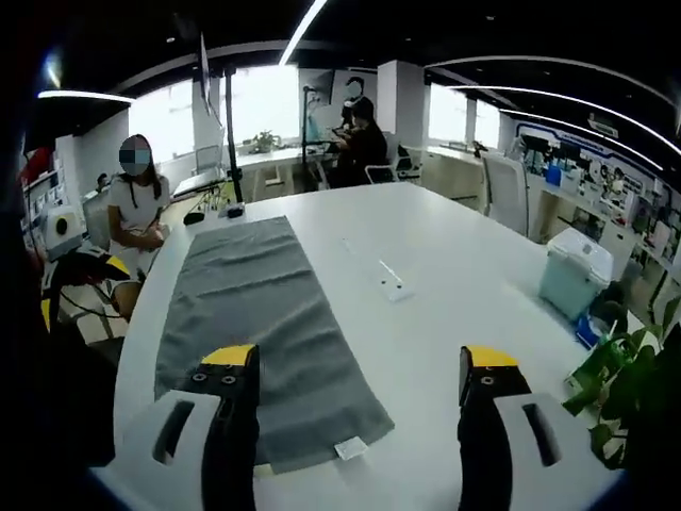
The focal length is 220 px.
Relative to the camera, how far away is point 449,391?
9.52 inches

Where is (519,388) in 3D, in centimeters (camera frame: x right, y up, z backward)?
(6.9, -5.8, -6.0)

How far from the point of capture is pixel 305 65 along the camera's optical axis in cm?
351.5

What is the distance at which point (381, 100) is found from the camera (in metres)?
3.90

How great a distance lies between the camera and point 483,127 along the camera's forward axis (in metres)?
5.16

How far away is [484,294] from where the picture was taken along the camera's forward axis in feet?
1.34

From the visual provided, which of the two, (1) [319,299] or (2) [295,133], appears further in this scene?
(2) [295,133]

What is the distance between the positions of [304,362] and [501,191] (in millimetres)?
1119

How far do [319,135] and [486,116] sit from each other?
6.07m

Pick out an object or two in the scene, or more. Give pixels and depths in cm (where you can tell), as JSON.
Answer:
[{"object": "person", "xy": [136, 209]}, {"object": "towel", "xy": [266, 308], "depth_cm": 37.5}, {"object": "blue lid", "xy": [584, 251]}, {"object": "small white label", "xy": [351, 448]}, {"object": "bare table", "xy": [446, 246], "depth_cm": 58.2}]

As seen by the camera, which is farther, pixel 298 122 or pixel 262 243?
pixel 298 122

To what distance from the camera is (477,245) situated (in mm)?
591

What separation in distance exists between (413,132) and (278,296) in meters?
4.50

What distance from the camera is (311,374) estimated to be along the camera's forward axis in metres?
0.27

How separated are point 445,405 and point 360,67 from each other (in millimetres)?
5534

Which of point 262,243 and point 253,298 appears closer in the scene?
point 253,298

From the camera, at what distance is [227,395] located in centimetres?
5.6

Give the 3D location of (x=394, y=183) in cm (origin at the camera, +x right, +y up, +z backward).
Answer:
(21.3, 33.7, -114.7)
